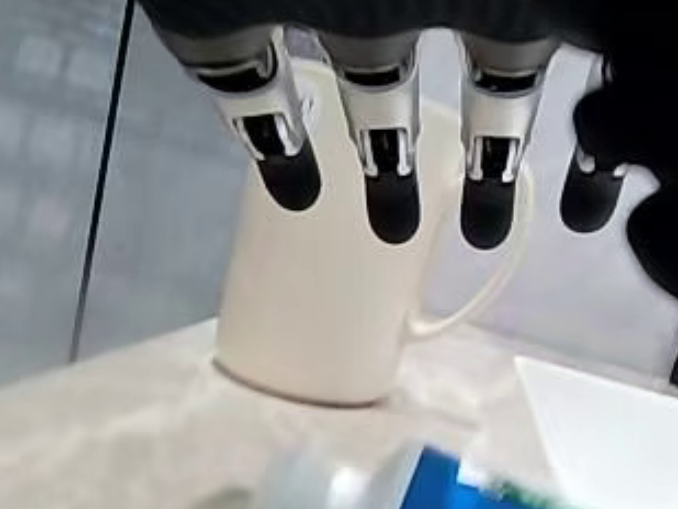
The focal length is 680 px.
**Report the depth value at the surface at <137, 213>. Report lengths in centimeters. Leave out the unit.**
66.5

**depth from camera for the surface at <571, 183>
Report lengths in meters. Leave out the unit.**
0.154

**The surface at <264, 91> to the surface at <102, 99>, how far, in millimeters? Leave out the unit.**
579

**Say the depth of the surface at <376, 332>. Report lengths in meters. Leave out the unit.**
0.320

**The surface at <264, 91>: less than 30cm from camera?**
yes

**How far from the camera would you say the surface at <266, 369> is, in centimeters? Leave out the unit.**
31.6

